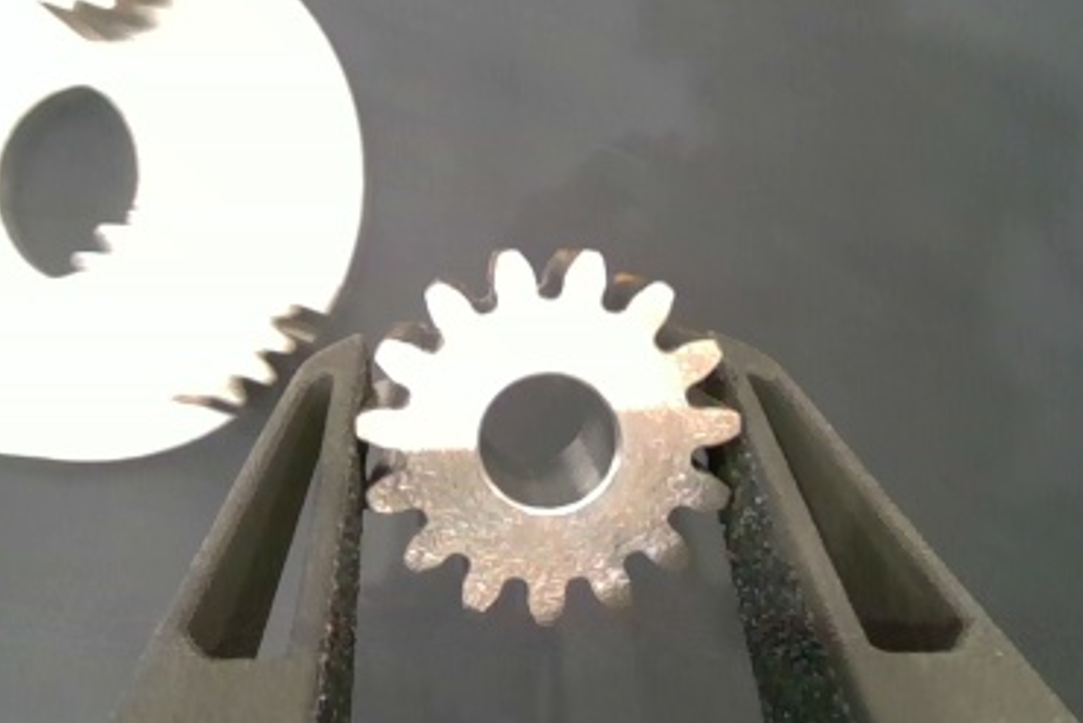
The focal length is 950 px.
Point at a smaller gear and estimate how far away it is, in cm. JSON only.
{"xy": [542, 537], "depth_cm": 10.5}
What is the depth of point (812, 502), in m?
0.099
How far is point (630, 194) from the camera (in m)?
0.226
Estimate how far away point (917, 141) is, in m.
0.219
